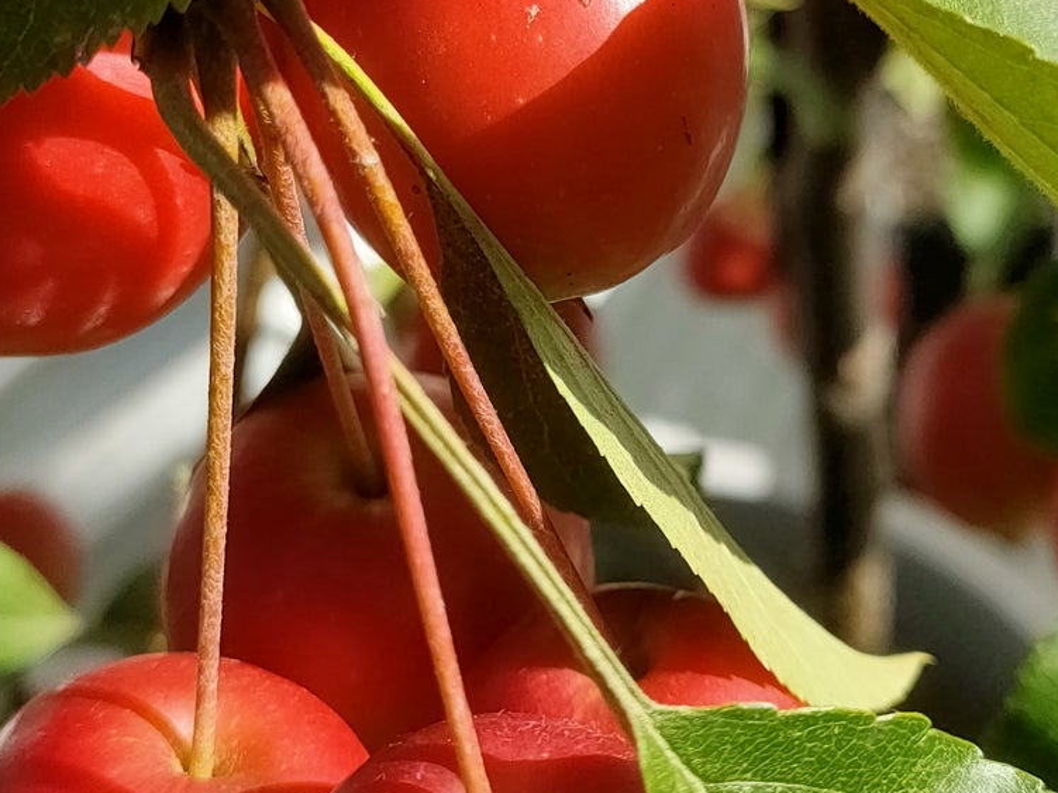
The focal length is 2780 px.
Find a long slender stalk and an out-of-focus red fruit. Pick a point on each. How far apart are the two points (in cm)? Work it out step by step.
Long slender stalk: at (378, 381), depth ≈ 14.2 cm
Out-of-focus red fruit: at (644, 645), depth ≈ 16.9 cm
Gap in the image plane ≈ 2.1 cm
Depth gap = 16.9 − 14.2 = 2.7 cm
Total distance = √(gap in the image plane² + depth gap²) = √(2.1² + 2.7²) = 3.4 cm
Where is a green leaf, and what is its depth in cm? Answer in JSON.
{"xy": [616, 447], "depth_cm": 14.9}
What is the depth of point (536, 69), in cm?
14.9
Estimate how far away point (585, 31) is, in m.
0.149
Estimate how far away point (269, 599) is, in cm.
17.0
